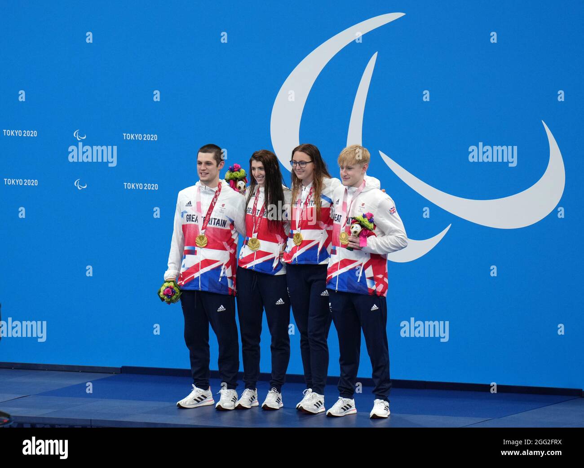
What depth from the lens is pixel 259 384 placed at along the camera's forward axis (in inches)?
533

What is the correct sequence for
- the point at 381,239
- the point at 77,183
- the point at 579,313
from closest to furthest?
the point at 381,239
the point at 579,313
the point at 77,183

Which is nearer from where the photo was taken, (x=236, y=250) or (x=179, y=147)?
(x=236, y=250)

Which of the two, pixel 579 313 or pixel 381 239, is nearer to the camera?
pixel 381 239

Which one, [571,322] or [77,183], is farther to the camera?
[77,183]

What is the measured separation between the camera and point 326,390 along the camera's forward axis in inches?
504

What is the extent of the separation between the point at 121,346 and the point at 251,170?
399cm

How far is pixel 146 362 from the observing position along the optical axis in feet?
47.6

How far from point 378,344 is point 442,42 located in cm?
334

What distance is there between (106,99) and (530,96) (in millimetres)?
4003

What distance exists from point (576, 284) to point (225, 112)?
3447mm

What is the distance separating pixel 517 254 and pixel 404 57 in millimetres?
1802

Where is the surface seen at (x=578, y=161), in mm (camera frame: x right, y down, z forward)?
(2072, -528, 12172)

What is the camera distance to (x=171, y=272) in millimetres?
11273

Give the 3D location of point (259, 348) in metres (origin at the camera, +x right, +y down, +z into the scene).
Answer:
(-0.21, 0.75, 11.09)

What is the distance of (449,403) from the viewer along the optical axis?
11844 mm

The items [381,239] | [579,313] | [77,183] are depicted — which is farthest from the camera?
[77,183]

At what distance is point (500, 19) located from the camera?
12.5 metres

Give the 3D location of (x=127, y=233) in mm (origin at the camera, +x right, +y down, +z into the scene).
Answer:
(-1420, -2, 14508)

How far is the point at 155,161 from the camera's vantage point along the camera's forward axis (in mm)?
14320

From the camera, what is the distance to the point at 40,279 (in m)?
14.9

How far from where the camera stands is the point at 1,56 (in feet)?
49.2

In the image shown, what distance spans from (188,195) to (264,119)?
2.66m
